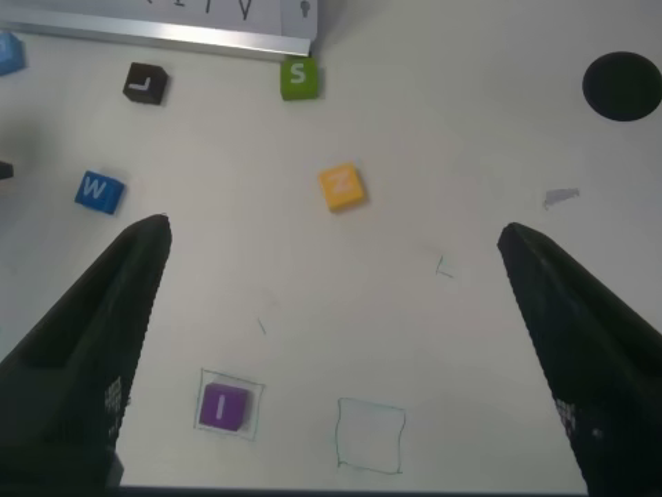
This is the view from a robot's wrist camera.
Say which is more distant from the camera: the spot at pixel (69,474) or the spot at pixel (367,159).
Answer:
The spot at pixel (367,159) is more distant.
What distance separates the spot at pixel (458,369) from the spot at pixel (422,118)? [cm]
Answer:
20.1 cm
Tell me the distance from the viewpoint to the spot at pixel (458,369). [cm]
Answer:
It's 34.0 cm away.
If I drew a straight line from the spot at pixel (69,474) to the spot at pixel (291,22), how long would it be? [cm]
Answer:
My estimate is 37.2 cm.
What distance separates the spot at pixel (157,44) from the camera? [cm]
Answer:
Maybe 39.1 cm.
